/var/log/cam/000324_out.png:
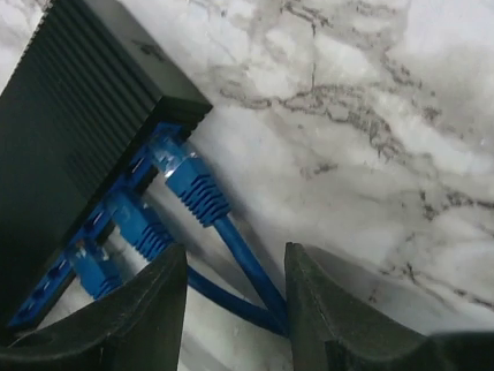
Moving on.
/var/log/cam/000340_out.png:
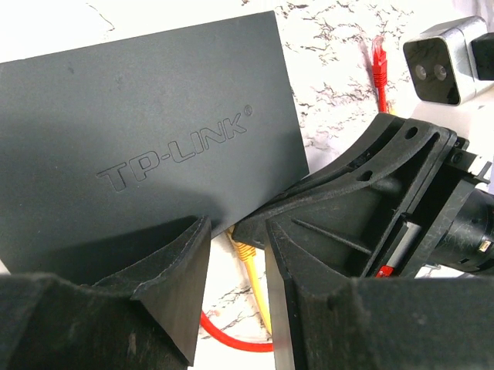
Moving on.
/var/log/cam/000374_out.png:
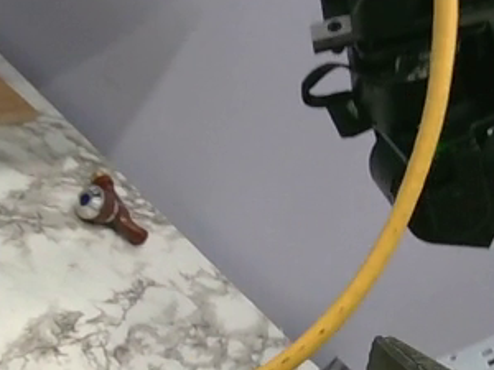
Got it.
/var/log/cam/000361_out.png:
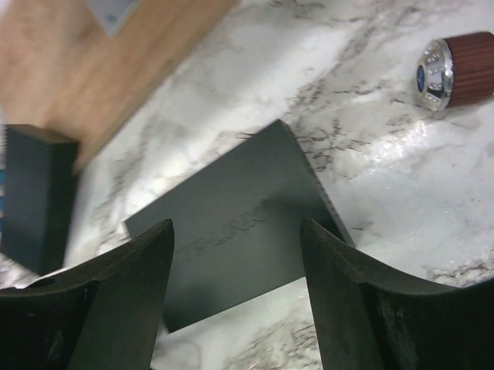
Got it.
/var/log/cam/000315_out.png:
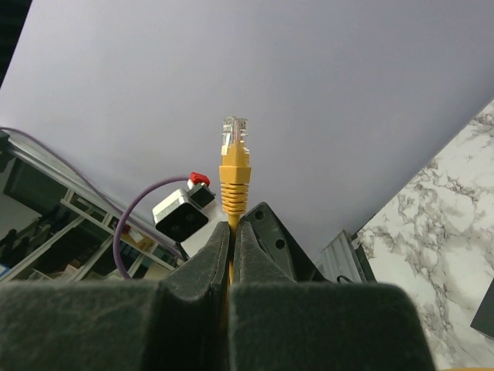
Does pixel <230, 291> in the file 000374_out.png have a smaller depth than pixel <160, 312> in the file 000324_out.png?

No

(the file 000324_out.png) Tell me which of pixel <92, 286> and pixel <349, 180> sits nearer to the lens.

Pixel <349, 180>

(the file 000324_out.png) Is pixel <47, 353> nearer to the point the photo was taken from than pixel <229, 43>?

Yes

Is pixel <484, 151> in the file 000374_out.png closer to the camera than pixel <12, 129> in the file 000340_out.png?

No

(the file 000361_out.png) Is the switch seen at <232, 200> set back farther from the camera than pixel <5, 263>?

No

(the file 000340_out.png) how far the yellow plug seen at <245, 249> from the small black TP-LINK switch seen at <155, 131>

3.8 in

